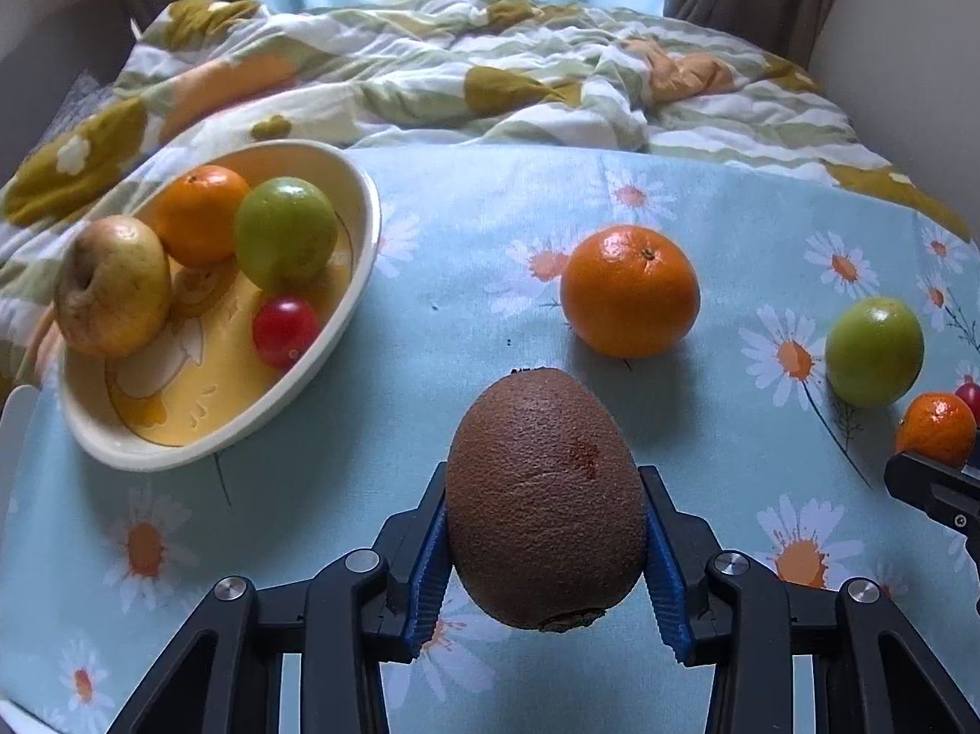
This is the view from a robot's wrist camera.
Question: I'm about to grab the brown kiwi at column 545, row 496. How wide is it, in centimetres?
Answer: ~4.4 centimetres

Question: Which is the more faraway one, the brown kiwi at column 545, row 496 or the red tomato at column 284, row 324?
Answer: the red tomato

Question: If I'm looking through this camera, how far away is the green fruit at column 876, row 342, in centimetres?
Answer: ~16.7 centimetres

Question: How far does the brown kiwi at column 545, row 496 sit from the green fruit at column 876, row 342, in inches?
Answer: ~6.7 inches

